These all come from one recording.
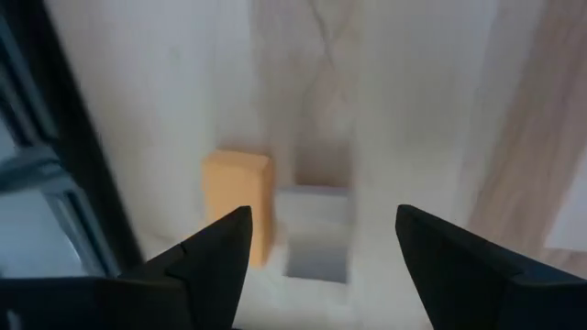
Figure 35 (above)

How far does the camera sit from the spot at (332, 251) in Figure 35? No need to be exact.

170 mm

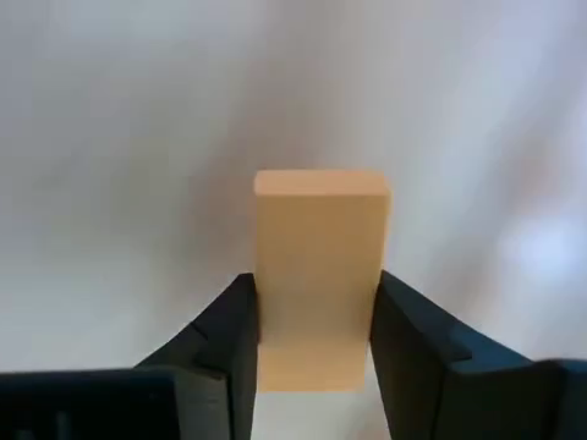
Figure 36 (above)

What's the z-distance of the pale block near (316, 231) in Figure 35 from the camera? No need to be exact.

165 mm

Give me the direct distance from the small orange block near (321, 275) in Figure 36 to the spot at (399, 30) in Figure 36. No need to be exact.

79 mm

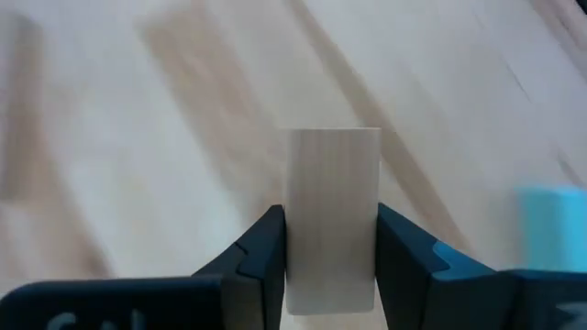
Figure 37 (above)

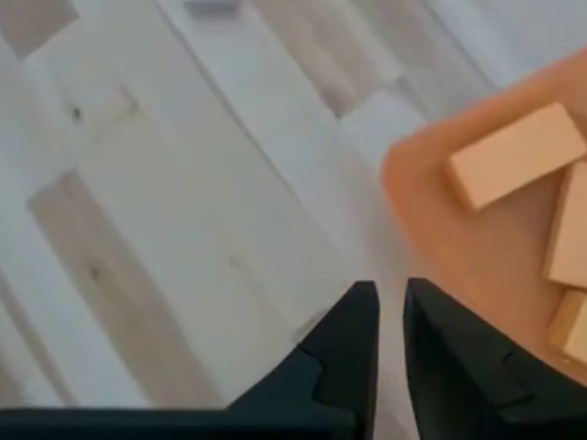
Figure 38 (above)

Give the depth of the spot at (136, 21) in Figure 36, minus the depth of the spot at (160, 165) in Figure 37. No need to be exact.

-89 mm

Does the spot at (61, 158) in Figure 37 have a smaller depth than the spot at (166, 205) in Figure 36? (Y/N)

N

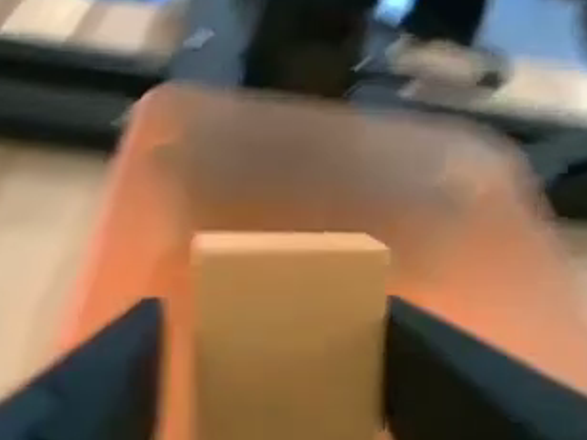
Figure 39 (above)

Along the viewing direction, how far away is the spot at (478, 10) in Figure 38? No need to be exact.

284 mm

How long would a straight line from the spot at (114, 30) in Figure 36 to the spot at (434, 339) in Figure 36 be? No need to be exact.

105 mm

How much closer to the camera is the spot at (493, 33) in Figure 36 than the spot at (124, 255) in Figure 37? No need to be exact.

58 mm

